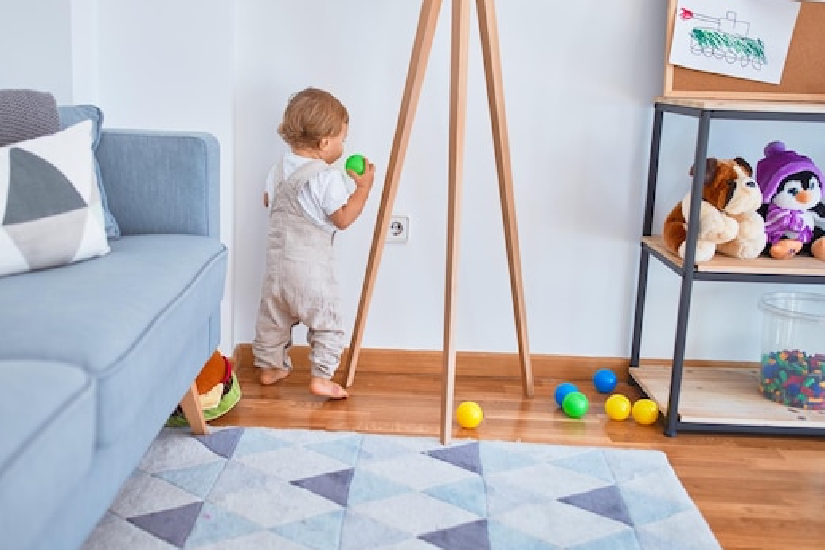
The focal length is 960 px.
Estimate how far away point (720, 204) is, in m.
2.404
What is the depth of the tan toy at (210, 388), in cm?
237.1
